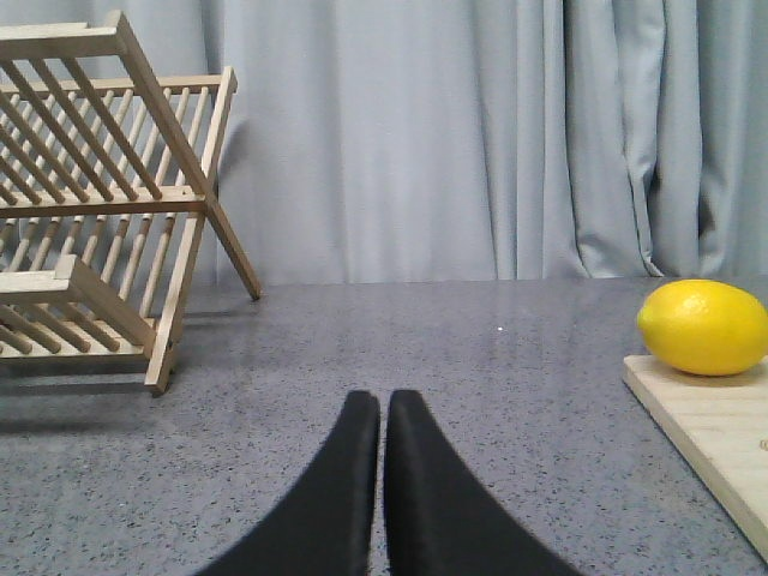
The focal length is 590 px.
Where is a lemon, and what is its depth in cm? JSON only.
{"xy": [705, 327], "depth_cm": 37.8}
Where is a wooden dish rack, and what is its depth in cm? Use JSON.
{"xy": [113, 299], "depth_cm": 40.6}
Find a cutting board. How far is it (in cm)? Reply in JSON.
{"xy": [713, 419], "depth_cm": 34.8}
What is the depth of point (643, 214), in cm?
72.8
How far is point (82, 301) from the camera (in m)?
0.37
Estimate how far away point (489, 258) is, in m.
0.78
